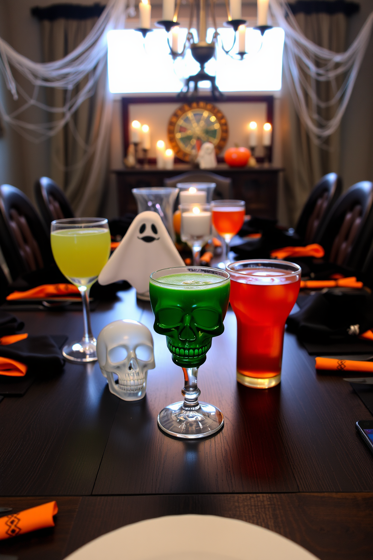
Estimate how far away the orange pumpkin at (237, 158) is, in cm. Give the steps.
Endpoints: (224, 156), (251, 156)
True size ≈ 26.5 cm
Size in pixels = 251 - 224 = 27 px
Focal length ≈ 430 px
Distance = focal length × true size / size in pixels = 430 × 26.5 / 27 = 422.0 cm
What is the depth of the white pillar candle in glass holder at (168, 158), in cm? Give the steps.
Endpoints: (169, 148), (169, 168)
True size ≈ 20.0 cm
Size in pixels = 168 - 148 = 20 px
Distance = focal length × true size / size in pixels = 430 × 20.0 / 20 = 430.0 cm
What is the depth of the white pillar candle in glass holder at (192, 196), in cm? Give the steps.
Endpoints: (179, 195), (206, 195)
True size ≈ 9.5 cm
Size in pixels = 206 - 179 = 27 px
Distance = focal length × true size / size in pixels = 430 × 9.5 / 27 = 151.3 cm
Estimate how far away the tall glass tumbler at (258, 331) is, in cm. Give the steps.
Endpoints: (263, 259), (263, 388)
True size ≈ 19.3 cm
Size in pixels = 388 - 259 = 129 px
Distance = focal length × true size / size in pixels = 430 × 19.3 / 129 = 64.3 cm
